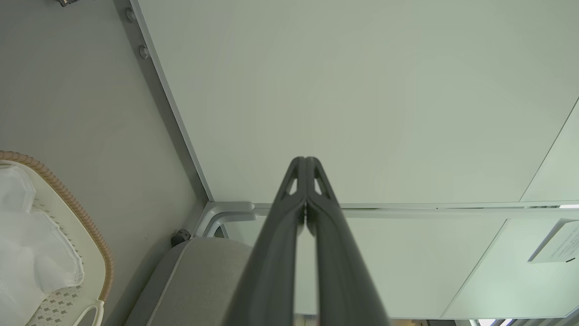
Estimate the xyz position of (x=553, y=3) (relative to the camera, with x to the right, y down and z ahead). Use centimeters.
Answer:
(56.2, -33.8, 43.0)

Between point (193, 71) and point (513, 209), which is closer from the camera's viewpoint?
point (193, 71)

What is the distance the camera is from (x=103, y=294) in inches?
15.52

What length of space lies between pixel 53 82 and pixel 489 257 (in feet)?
5.121

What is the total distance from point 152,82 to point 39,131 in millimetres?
348

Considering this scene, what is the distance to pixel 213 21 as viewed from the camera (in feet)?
1.812

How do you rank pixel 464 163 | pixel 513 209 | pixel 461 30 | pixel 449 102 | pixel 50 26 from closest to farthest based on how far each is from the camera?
pixel 50 26 < pixel 461 30 < pixel 449 102 < pixel 464 163 < pixel 513 209

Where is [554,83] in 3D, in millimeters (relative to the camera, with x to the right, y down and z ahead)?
(663, -197, 526)

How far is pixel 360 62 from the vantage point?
571 millimetres

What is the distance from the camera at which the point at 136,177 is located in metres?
0.663

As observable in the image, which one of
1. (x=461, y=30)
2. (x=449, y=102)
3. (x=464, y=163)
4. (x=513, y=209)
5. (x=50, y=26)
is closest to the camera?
(x=50, y=26)

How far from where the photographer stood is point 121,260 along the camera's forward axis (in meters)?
0.616

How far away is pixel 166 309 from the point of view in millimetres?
571

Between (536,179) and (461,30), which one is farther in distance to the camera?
(536,179)

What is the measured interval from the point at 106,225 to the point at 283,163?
49.9 cm

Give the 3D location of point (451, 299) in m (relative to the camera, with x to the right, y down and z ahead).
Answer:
(0.901, 0.759, 1.283)

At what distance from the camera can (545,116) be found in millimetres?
582

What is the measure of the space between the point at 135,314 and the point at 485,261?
1.332 metres

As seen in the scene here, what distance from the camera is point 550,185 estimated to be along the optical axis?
2.389ft

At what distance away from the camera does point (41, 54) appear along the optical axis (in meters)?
0.420

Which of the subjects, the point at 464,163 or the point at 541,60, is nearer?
the point at 541,60

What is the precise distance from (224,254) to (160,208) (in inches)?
10.48

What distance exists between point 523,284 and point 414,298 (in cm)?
54.0
